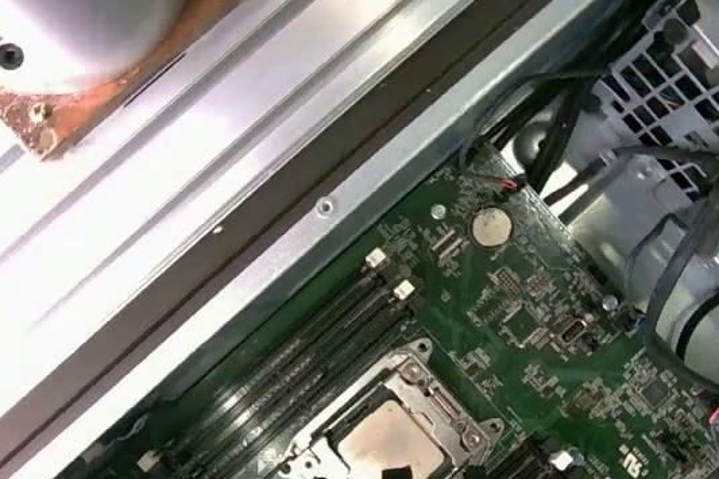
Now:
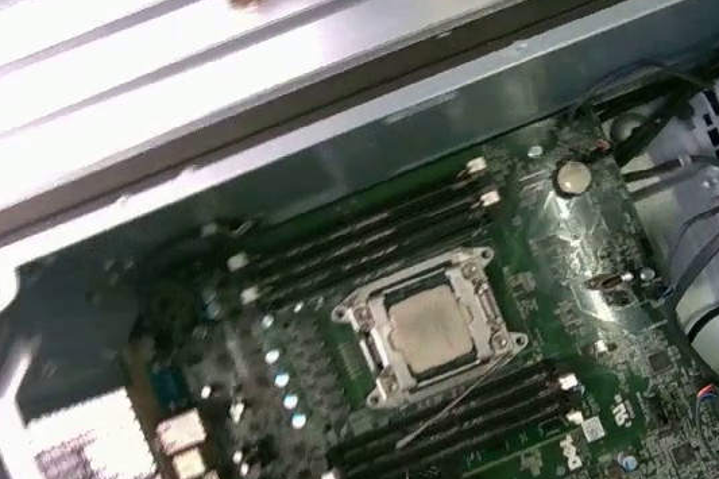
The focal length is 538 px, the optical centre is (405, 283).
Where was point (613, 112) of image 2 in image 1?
[510, 132]
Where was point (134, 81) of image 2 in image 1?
out of view
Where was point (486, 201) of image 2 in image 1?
[401, 295]
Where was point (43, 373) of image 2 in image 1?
out of view
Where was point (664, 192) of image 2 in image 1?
[597, 199]
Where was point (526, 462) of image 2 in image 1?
out of view
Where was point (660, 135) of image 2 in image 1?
[572, 138]
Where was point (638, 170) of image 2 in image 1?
[561, 187]
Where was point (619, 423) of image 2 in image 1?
[635, 474]
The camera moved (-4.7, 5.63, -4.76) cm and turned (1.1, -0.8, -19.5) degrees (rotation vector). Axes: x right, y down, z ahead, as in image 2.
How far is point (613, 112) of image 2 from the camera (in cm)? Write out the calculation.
Match in image 1: (510, 132)
Lens distortion: small
Corrected for the turn = (510, 132) rotated by (-1.1, 0.8, 19.5) degrees = (560, 187)
Parallax in y = 187 − 112 = 75 px
Pixels from centre = 187 − 283 = -96 px
Depth = (focal length × move down − pixels from centre × move ahead) ÷ parallax = (538 × 5.63 − (-96) × (-4.76)) ÷ 75 = (3028.94 − 456.96) ÷ 75 = 2571.98 ÷ 75 = 34.3 cm
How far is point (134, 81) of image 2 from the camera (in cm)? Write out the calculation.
Match in image 1: out of view, so can't triangulate
Estimated depth ≈ 34.1 cm
